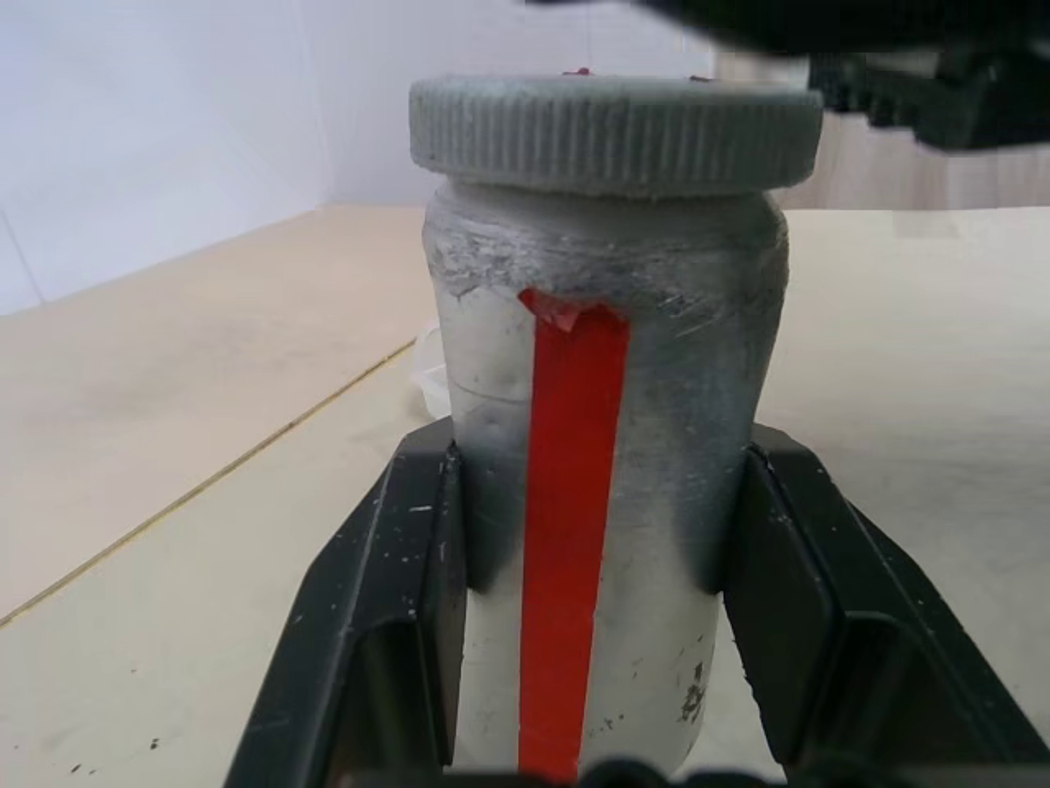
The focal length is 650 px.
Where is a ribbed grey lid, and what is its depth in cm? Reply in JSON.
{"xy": [616, 130], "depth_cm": 5.8}
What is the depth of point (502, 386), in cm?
7.0
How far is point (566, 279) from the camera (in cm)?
6.3
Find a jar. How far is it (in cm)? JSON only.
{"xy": [594, 493], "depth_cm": 7.2}
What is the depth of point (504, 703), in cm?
9.2
